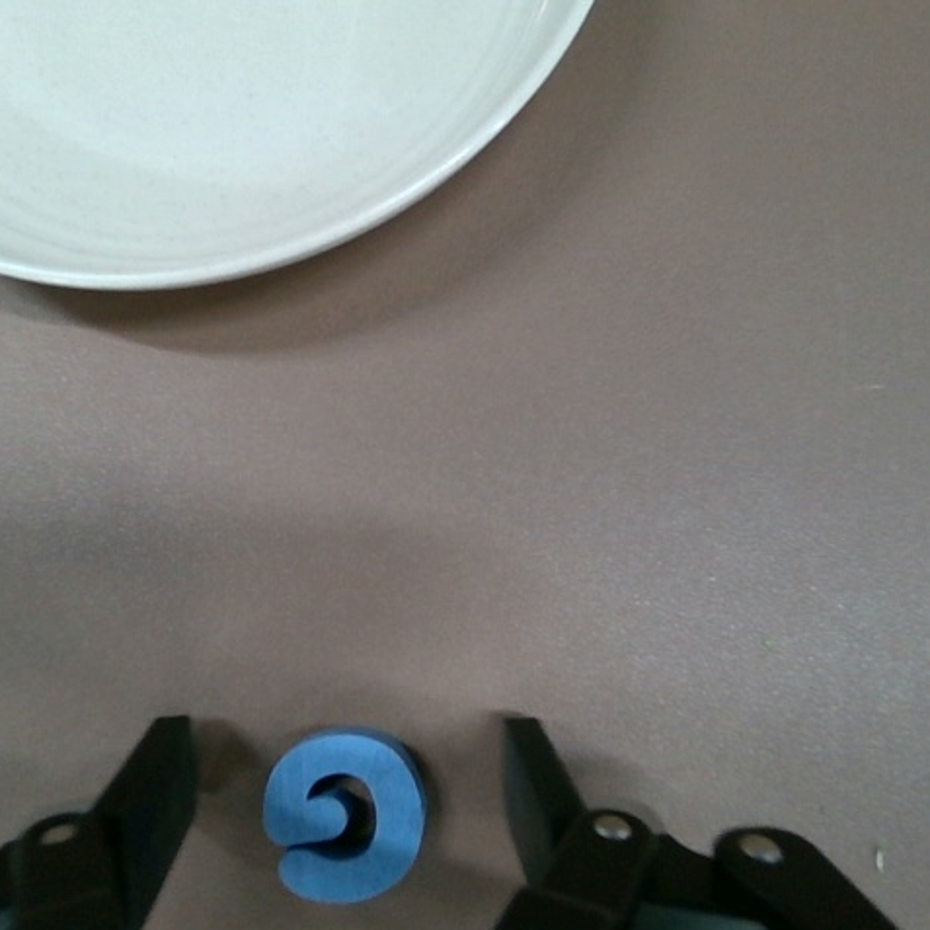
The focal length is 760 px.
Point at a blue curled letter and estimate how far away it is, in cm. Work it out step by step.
Pixel: (344, 812)
Edge pixels: (320, 734), (374, 895)
Apparent span = √((374 − 320)² + (895 − 734)²) = 170 px
Physical span ≈ 3.2 cm
Distance = focal length × physical span / apparent span = 760 × 3.2 / 170 = 14.3 cm
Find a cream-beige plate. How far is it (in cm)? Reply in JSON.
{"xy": [160, 137], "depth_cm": 18.0}
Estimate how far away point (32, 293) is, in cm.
17.8
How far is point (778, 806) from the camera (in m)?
0.15
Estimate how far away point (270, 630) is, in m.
0.16
